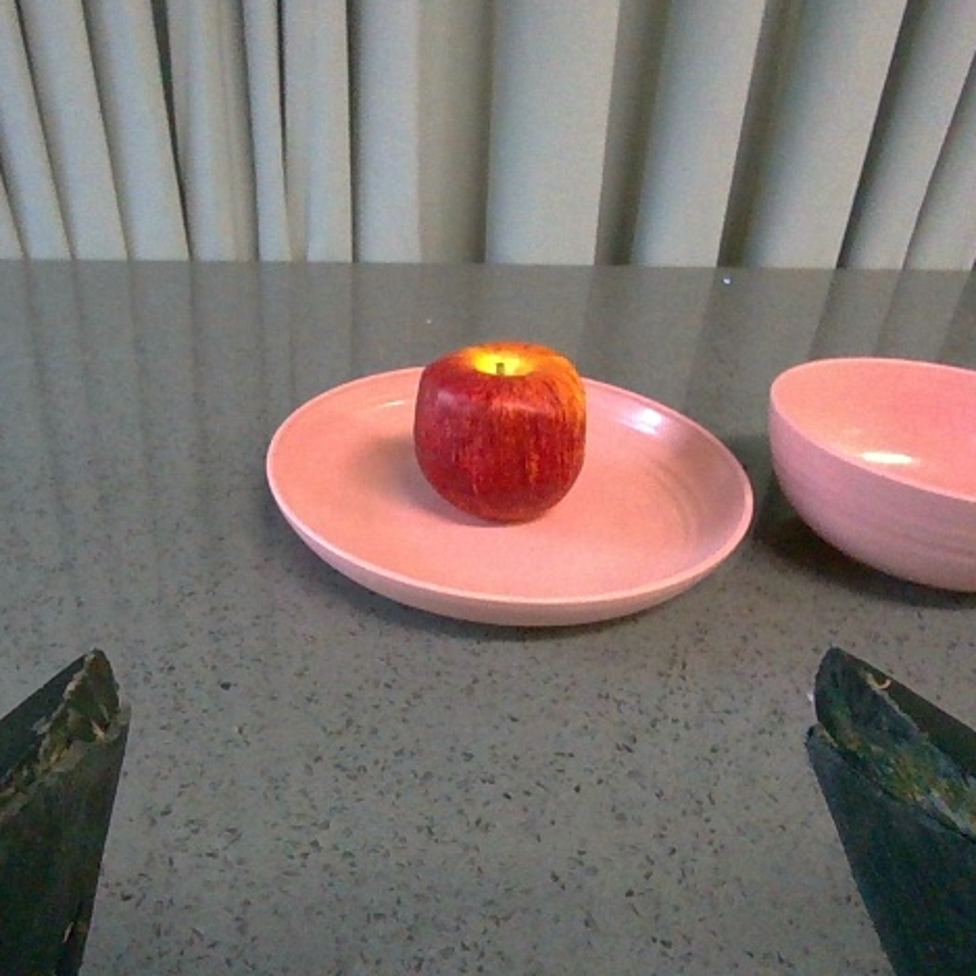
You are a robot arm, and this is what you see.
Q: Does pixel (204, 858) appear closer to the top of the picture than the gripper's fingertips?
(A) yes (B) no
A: (B) no
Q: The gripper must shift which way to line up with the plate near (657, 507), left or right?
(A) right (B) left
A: (A) right
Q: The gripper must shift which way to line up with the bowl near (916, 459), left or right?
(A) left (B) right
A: (B) right
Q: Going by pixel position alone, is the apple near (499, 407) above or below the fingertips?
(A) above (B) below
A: (A) above
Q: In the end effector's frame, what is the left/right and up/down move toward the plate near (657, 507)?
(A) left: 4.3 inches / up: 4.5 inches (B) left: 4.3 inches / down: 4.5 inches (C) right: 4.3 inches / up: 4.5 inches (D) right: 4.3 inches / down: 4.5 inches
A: (D) right: 4.3 inches / down: 4.5 inches
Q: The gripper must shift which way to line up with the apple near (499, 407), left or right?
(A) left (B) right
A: (B) right
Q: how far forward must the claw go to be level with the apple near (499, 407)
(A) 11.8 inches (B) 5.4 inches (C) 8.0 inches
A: (C) 8.0 inches
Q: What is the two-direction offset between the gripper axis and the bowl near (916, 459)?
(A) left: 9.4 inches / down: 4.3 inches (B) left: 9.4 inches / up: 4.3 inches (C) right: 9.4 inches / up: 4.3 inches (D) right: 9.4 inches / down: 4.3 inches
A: (D) right: 9.4 inches / down: 4.3 inches
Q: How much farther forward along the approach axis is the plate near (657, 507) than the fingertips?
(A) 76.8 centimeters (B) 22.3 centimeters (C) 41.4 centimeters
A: (B) 22.3 centimeters
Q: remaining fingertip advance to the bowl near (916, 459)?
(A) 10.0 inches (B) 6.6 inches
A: (A) 10.0 inches
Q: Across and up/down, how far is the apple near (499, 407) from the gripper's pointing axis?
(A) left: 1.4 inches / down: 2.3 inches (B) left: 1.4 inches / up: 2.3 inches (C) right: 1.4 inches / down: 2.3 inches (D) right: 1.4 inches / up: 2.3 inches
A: (C) right: 1.4 inches / down: 2.3 inches
